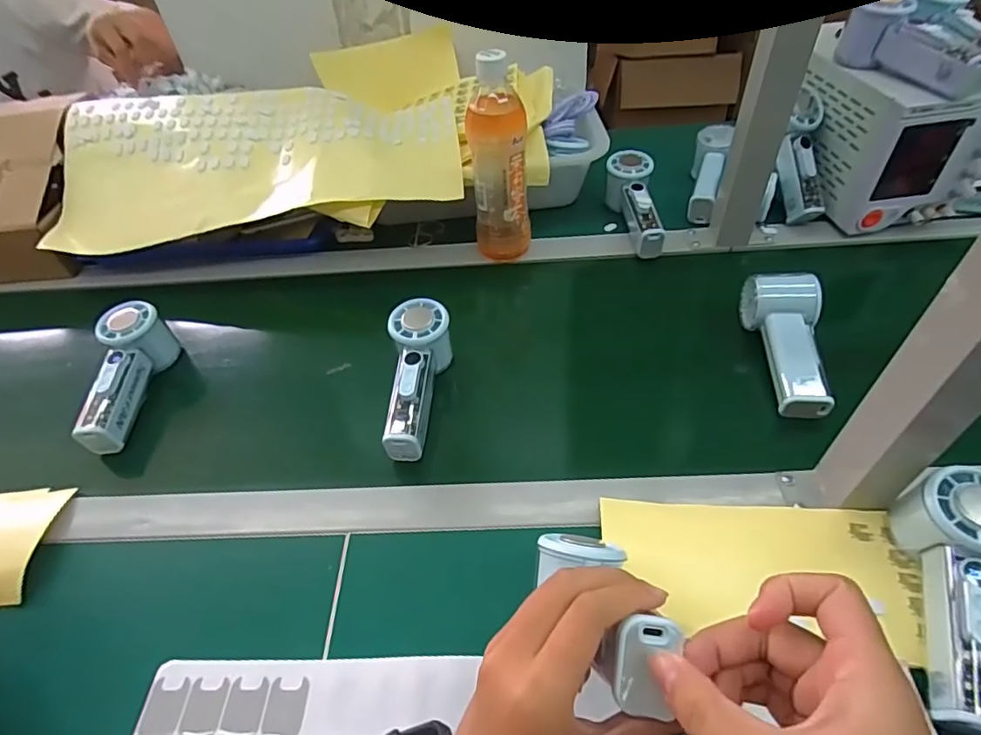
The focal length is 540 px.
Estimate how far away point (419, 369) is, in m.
0.479
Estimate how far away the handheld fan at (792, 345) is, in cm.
50.2
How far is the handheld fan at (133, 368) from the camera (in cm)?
52.5
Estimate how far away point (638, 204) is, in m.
0.641
